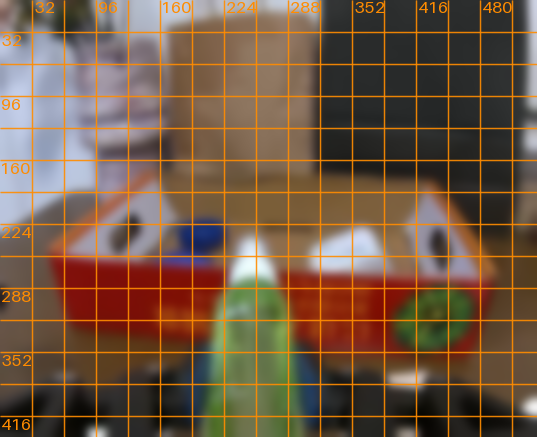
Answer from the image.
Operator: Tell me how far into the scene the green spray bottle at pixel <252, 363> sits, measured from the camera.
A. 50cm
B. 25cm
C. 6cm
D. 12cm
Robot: D
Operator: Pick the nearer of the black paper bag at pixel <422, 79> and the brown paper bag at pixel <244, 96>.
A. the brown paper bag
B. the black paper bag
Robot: B
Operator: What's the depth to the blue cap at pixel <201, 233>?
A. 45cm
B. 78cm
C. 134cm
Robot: A
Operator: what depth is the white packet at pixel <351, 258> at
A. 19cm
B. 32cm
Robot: B
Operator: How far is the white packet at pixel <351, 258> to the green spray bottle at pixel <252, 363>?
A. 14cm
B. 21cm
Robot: B
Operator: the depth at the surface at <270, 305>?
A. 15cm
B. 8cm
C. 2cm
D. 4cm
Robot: A
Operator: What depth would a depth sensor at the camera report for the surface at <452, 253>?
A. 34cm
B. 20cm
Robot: A
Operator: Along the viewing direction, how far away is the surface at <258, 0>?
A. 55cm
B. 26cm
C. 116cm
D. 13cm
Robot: A
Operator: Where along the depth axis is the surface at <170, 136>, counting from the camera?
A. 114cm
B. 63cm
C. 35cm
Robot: B
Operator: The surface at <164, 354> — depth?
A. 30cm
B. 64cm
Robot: A
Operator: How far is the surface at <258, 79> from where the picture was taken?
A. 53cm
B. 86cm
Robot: A
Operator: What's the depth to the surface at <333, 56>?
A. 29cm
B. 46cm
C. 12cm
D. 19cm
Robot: B
